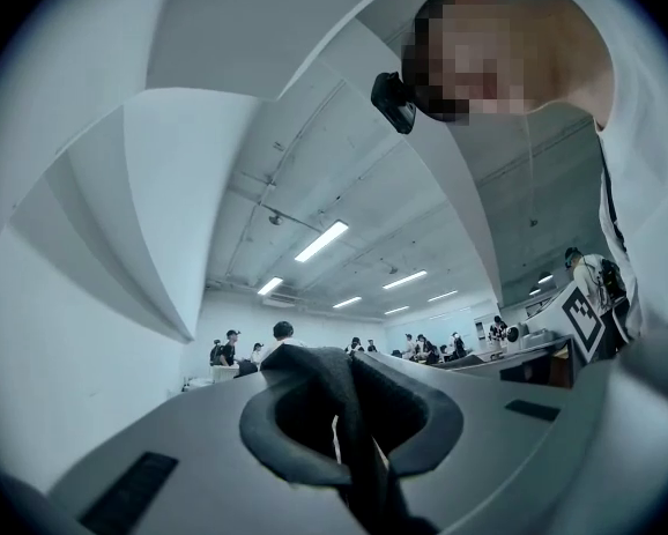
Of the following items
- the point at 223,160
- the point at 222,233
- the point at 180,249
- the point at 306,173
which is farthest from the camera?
the point at 222,233

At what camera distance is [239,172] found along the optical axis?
182.7cm

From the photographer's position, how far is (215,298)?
500.5 cm

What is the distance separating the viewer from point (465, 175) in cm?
95.4

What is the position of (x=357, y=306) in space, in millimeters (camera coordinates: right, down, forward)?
(863, 1450, 6291)

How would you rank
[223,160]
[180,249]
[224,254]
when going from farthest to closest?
[224,254], [223,160], [180,249]

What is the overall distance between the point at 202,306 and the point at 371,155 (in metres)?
5.91

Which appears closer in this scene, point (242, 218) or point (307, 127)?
point (307, 127)

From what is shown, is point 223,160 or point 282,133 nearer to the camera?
point 223,160

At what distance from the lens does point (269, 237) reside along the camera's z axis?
11.216 ft

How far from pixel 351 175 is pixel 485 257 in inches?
91.69

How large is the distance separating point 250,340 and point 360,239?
4.58 m

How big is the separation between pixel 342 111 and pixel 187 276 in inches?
88.18

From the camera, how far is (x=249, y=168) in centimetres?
184.2

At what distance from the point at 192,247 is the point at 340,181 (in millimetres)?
2084

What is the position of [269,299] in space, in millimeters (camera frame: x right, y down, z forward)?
(-2135, 1070, 5613)

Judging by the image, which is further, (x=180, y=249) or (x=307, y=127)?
(x=307, y=127)

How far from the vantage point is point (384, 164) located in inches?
86.92

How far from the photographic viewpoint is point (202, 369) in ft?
13.16

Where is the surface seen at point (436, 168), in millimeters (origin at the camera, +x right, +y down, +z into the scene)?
(646, -643, 932)

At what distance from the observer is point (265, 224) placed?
121.13 inches

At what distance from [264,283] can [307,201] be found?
3455 mm

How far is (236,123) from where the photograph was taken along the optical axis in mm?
770
